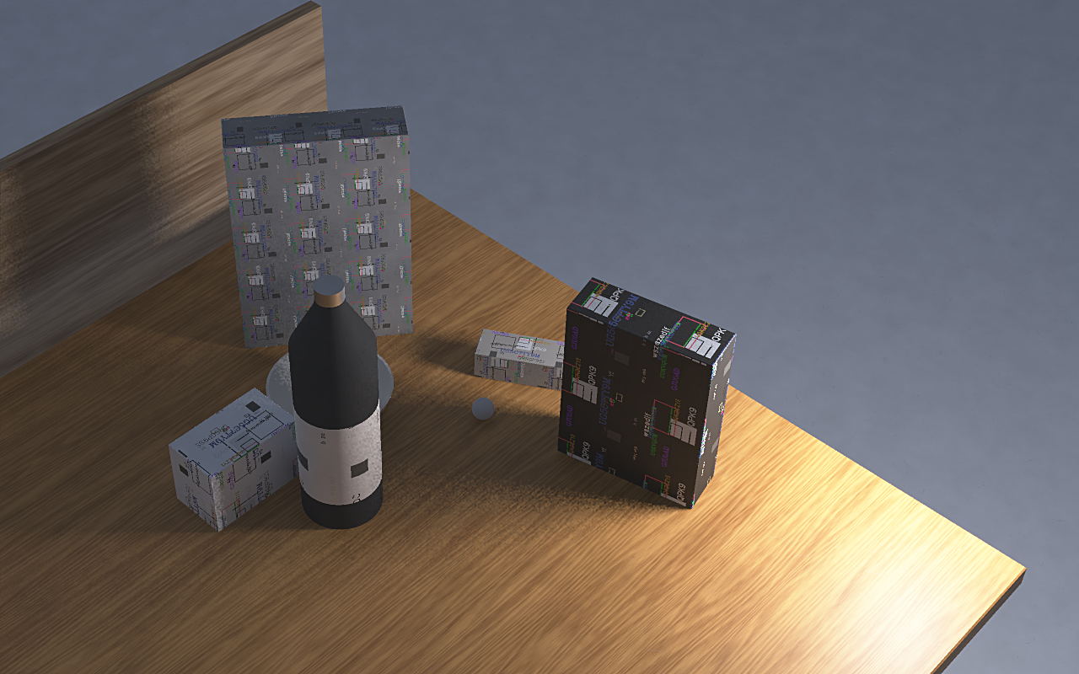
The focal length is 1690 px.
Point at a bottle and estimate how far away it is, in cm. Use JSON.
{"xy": [336, 410], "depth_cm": 168.2}
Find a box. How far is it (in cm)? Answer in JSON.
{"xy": [320, 216], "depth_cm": 188.7}
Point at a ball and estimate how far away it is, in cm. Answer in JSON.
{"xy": [483, 409], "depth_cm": 191.5}
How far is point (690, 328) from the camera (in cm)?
173.5
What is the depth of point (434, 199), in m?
3.31
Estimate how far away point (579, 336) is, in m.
1.77
